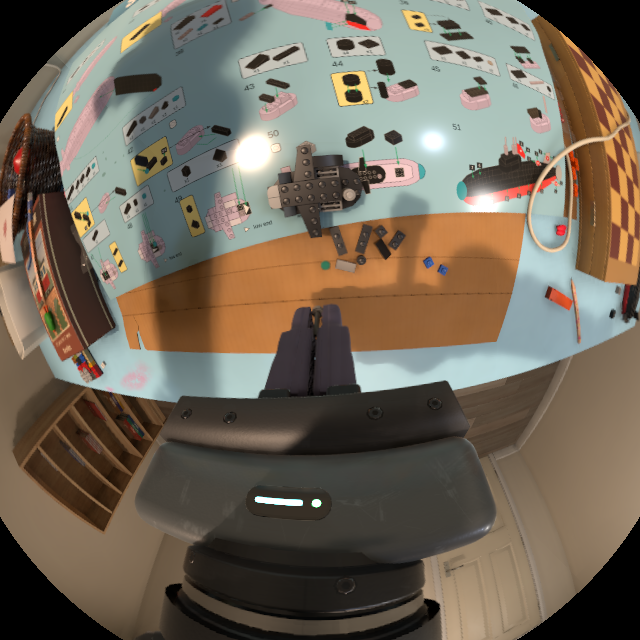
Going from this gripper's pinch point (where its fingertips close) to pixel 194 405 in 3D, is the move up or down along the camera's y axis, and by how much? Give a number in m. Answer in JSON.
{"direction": "down", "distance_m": 0.027}

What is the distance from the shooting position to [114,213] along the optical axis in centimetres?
14.6

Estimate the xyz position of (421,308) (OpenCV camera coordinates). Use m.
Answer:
(0.094, -0.011, 0.196)

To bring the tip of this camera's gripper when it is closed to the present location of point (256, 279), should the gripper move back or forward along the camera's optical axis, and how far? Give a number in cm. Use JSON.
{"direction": "forward", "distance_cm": 3.9}

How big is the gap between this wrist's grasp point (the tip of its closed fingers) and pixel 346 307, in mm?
54

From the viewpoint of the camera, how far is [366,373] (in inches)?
9.11

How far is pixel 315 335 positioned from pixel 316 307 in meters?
0.028

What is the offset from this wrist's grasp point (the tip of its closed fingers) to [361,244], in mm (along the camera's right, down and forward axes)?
(33, -63, 18)

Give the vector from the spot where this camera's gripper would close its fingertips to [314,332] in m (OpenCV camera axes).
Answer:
(-0.003, 0.004, -0.030)

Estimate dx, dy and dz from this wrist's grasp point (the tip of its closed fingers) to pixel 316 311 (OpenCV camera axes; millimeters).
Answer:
(-2, -8, -9)

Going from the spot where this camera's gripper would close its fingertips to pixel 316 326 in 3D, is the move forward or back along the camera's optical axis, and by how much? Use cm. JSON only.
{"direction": "back", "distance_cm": 2.4}

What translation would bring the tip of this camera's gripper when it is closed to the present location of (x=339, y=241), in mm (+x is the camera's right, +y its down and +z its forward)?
(16, -65, 19)

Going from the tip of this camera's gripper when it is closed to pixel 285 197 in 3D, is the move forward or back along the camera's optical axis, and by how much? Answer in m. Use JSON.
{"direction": "back", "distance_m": 0.023}

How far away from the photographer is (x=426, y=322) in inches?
7.94

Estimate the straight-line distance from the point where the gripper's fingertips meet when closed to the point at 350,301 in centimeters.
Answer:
5.5

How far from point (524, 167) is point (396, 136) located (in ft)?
0.455

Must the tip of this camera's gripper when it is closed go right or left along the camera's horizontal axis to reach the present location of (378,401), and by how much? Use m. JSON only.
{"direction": "right", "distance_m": 0.017}

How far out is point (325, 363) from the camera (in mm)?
95

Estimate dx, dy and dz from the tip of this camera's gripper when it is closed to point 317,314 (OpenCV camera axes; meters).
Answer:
(-0.001, -0.006, -0.012)
